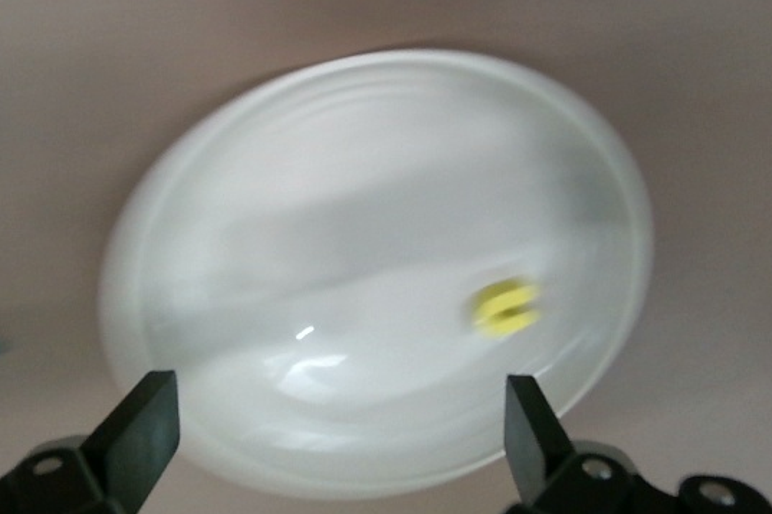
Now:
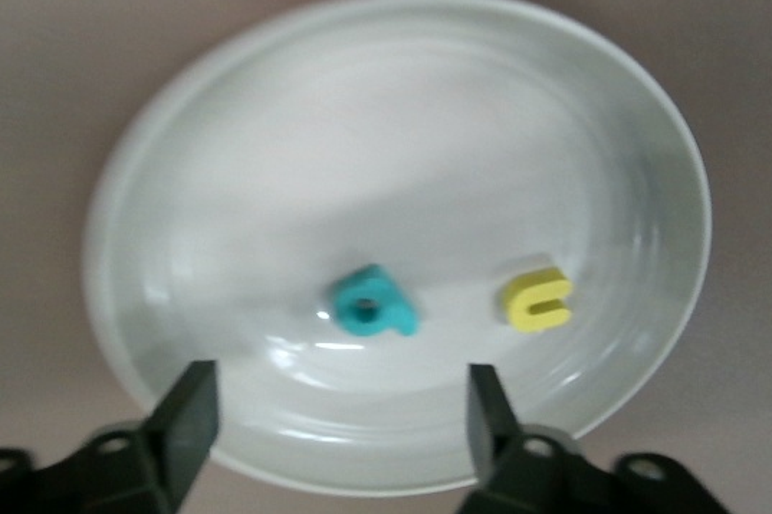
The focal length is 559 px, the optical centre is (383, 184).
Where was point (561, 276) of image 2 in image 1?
[523, 283]
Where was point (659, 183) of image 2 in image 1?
[599, 199]
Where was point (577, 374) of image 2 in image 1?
[542, 372]
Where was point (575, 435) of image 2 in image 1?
hidden
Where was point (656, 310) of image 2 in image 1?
[606, 311]
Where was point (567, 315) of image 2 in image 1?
[530, 318]
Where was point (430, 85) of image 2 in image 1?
[404, 121]
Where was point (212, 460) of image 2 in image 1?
[216, 464]
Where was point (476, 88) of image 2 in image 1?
[442, 122]
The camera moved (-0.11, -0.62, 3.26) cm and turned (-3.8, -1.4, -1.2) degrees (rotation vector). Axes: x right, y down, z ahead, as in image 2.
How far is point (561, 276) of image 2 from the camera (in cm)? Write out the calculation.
In image 1: (523, 283)
Lens distortion: small
With the camera's turn undone = (523, 283) rotated by (3.8, 1.4, 1.2) degrees = (534, 249)
Disparity in x = 534 - 561 = -27 px
Pixels from centre = 534 - 383 = 151 px
Depth = (focal length · move right - pixels from centre · move ahead) / disparity = (559 · (-0.11) - 151 · 3.26) / (-27) = (-61.49 - 492.26) / (-27) = -553.75 / (-27) = 20.5 cm
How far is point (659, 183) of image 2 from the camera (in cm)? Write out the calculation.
In image 1: (599, 199)
Lens distortion: small
With the camera's turn undone = (599, 199) rotated by (3.8, 1.4, 1.2) degrees = (615, 167)
Disparity in x = 615 - 659 = -44 px
Pixels from centre = 615 - 383 = 232 px
Depth = (focal length · move right - pixels from centre · move ahead) / disparity = (559 · (-0.11) - 232 · 3.26) / (-44) = (-61.49 - 756.32) / (-44) = -817.81 / (-44) = 18.6 cm
